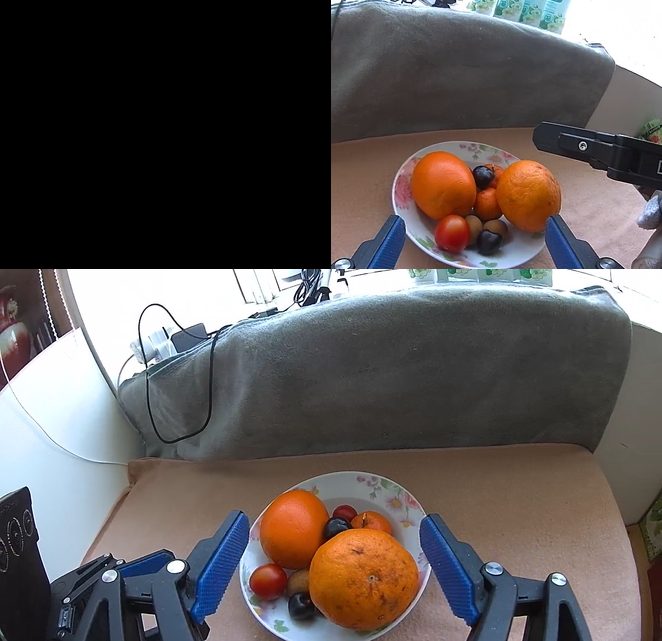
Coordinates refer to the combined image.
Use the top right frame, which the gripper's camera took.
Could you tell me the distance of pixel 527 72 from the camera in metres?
0.346

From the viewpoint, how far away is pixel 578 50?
1.204ft

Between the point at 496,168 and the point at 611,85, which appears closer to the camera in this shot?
the point at 496,168

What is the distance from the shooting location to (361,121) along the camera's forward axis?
251 mm

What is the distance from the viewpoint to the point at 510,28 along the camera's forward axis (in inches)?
11.56

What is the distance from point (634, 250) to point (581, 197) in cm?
11.7

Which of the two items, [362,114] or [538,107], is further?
[538,107]

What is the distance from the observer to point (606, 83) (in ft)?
1.434

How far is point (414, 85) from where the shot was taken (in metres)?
0.265

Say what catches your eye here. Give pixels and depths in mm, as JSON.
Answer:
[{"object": "mandarin", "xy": [487, 203], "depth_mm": 223}, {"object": "flowered white plate", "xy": [518, 247], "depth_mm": 204}, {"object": "larger tomato", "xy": [453, 233], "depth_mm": 174}]

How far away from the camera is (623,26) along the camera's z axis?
1.387 metres

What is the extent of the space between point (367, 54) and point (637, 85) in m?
0.610

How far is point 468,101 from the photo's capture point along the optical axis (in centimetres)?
32.6

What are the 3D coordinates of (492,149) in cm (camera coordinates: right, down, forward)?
(-0.6, 2.0, 31.0)

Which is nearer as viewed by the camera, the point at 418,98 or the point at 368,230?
the point at 368,230

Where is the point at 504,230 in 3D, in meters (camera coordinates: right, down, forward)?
(0.009, 0.096, 0.215)

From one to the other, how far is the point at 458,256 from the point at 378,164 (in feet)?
0.529

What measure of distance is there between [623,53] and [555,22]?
1.367 m
